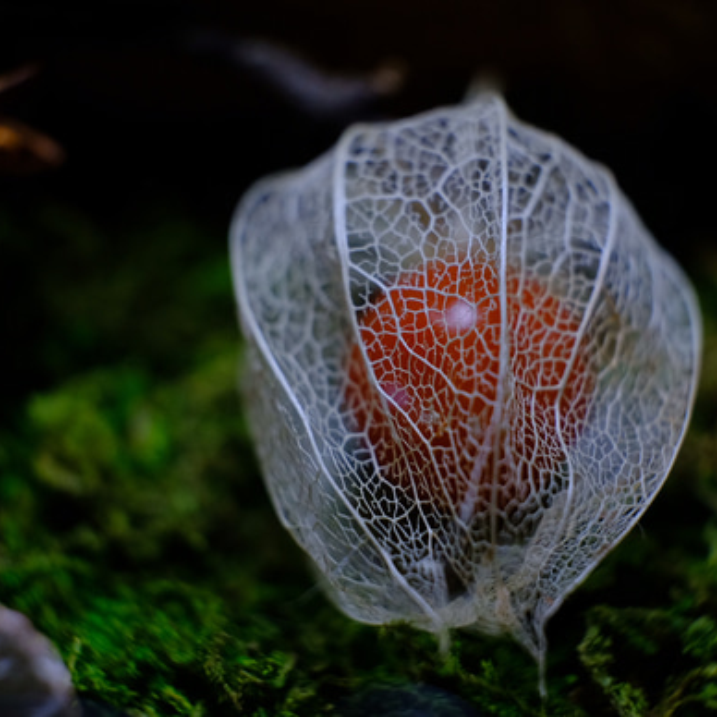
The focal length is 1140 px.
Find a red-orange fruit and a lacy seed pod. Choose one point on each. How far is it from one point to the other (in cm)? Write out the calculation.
Red-orange fruit: at (470, 385), depth ~ 9.0 cm
Lacy seed pod: at (459, 366), depth ~ 9.0 cm
Offset across the image ~ 0.2 cm
Depth offset = 9.0 - 9.0 = 0.0 cm
Distance = sqrt(offset across the image**2 + depth offset**2) = sqrt(0.2**2 + 0.0**2) = 0.2 cm
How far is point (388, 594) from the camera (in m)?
0.087
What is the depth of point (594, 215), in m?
0.101
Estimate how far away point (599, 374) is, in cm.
9.6
